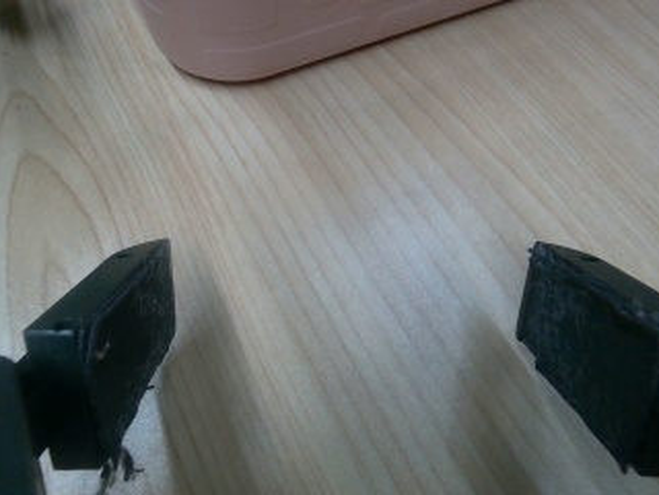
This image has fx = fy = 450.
The z-distance from the camera to the bin at (309,25) is 0.13m.
Checking the spot at (507,34) against the spot at (379,217), the one with less depth is the spot at (379,217).
The range from the camera to the spot at (653,85) is 0.16m.
Of the spot at (552,347) and the spot at (495,308), the more distant from the viewpoint is the spot at (495,308).
As the crow flies, the bin at (309,25) to the spot at (466,130) is 0.06m.
The camera is separated from the spot at (404,232) by 0.12m.
The real-world distance between the spot at (653,85) and the spot at (507,34) is approximately 0.05m.
The scene depth at the spot at (466,130) is 0.14m.
